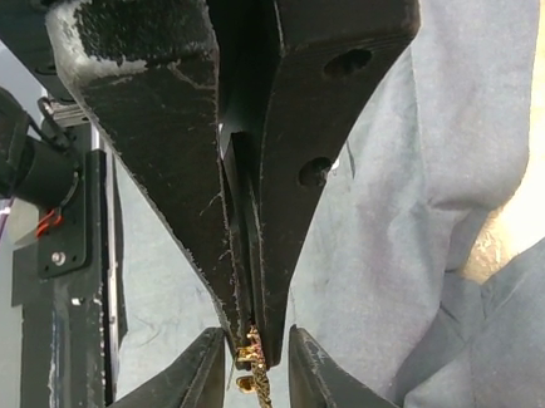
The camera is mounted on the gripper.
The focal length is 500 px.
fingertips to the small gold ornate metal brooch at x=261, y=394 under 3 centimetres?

Yes

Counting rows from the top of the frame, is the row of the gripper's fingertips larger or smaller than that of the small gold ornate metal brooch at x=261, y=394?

Smaller

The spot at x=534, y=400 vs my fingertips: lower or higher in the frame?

Lower

